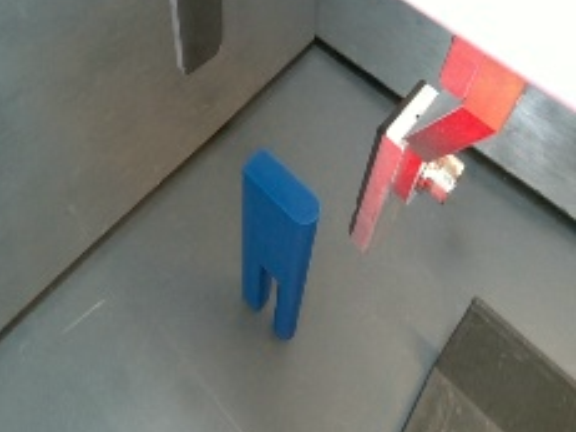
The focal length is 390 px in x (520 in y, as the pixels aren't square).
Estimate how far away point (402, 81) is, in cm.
34.4
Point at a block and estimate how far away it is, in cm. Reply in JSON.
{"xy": [280, 213], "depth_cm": 17.8}
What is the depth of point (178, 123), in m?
0.304
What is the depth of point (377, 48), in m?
0.355
